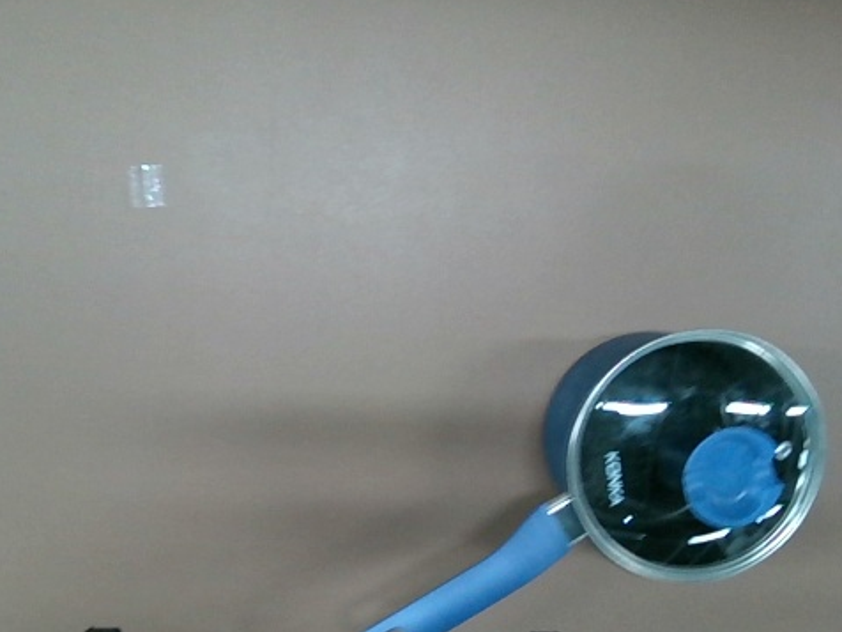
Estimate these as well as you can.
How wide does the hand have to open to take the blue knob located at (729,478)? [inches] Reply in plain English.
Answer:
Maybe 2.3 in.
I need the width of the lid located at (697,443). [inches] Reply in plain English.
Answer:
Probably around 6.9 in.
The blue knob located at (729,478) and the lid located at (697,443): distance? [inches] Reply in plain English.
Answer:
Roughly 1.4 in.
